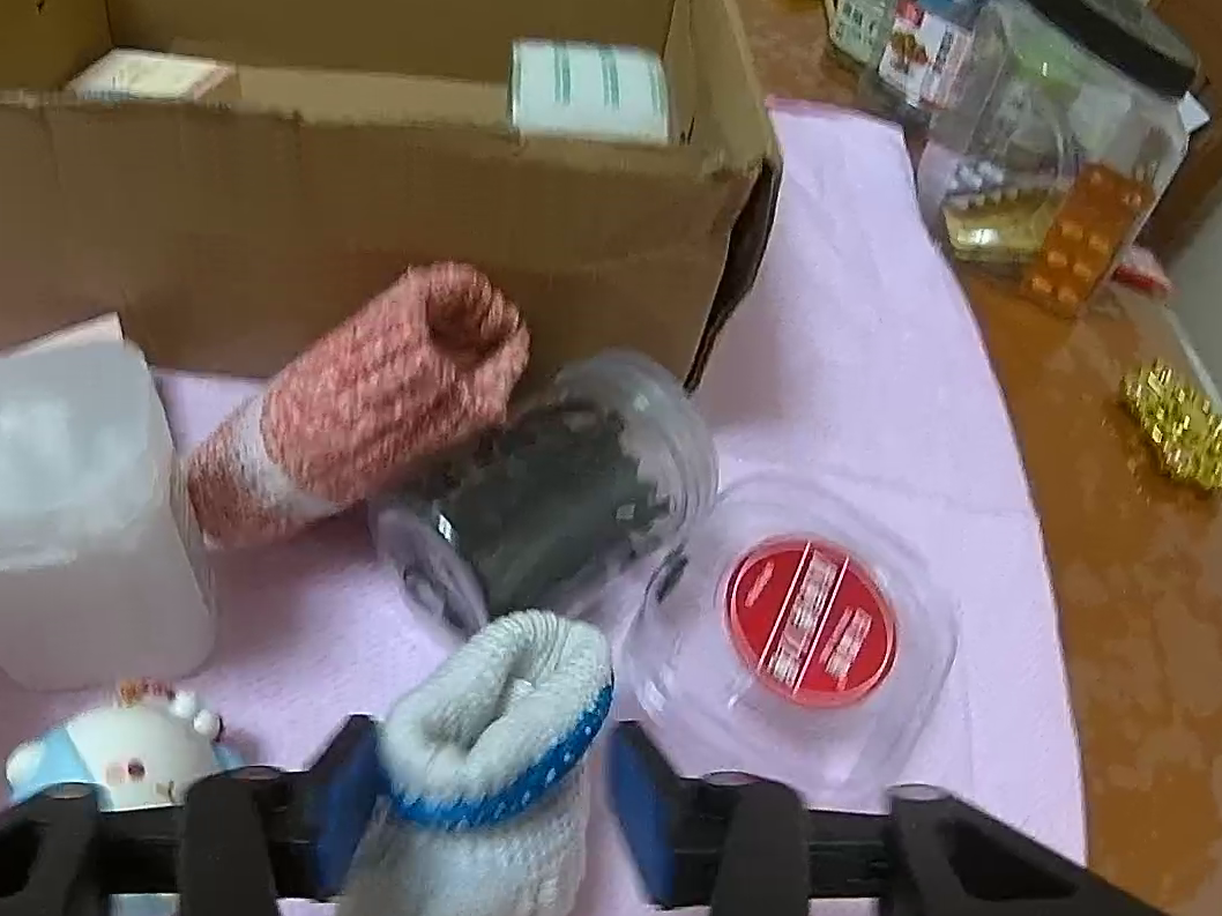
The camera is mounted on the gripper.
Query: Which way would you flick the gold ornament near (1191, 439), left or right from the camera's view, to widen its gap to the pink knit sock near (426, 365)? Format: JSON
Result: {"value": "right"}
Query: From the camera's view, can you rule out the pink knit sock near (426, 365) being to the left of the red round lid near (812, 622)? Format: JSON
Result: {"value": "no"}
Query: If the red round lid near (812, 622) shifted slightly right in the frame, would the horizontal distance between the red round lid near (812, 622) and the gold ornament near (1191, 439) shrink? Format: JSON
Result: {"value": "yes"}
